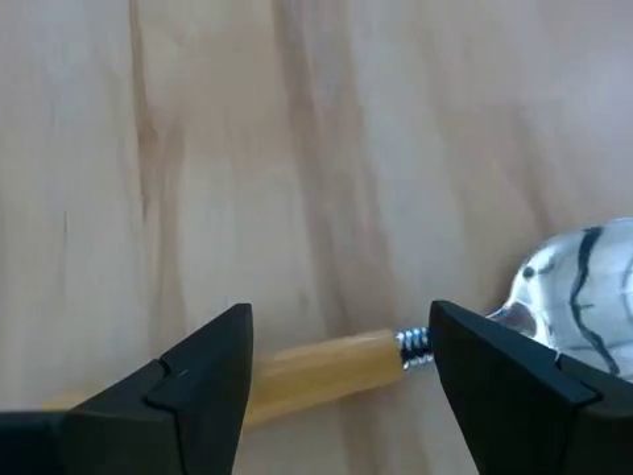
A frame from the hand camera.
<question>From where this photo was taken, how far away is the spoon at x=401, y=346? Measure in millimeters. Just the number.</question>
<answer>106</answer>
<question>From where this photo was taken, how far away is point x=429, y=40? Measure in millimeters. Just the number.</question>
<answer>135</answer>
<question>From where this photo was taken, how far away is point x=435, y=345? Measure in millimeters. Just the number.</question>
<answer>104</answer>
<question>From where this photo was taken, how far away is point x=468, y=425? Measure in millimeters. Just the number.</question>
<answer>88</answer>
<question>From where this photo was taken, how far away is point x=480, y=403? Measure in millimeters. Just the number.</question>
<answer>83</answer>
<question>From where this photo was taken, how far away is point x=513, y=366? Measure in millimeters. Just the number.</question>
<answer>72</answer>
